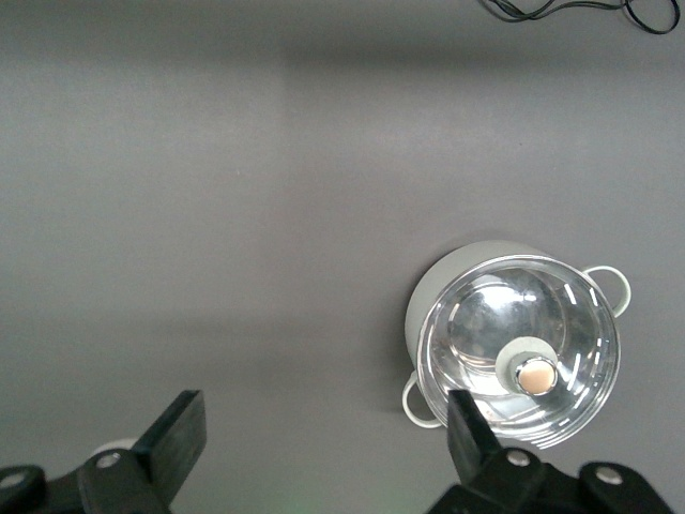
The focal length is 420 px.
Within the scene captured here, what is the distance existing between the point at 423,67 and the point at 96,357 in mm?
656

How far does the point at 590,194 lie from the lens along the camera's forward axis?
1.920 feet

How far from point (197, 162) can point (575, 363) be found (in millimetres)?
583

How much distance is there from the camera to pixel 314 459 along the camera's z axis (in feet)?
2.170

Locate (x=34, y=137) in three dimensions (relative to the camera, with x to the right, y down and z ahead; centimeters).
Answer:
(-45.4, -17.7, 60.0)

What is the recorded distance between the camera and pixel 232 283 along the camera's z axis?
62.2 cm

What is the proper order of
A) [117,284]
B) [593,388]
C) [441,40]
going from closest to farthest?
[593,388] < [441,40] < [117,284]

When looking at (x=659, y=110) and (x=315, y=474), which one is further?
(x=315, y=474)

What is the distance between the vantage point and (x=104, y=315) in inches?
25.07

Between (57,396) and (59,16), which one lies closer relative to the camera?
(59,16)

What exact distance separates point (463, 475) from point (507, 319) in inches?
17.64

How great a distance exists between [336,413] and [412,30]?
57.1 cm

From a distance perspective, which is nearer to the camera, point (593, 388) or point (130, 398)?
point (593, 388)

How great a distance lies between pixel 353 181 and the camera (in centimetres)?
59.5

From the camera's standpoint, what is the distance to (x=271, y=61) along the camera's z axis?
57.3cm

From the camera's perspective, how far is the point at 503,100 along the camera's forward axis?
570 mm

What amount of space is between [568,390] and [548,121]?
360mm

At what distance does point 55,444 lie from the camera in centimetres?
67.1

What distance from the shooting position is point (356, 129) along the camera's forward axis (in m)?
0.583

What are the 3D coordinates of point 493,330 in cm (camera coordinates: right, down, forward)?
(19.5, 9.4, 54.2)

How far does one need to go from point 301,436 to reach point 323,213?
35.4cm

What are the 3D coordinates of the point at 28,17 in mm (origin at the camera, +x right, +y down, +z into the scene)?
(-443, -336, 575)

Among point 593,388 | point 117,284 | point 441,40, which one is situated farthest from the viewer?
point 117,284
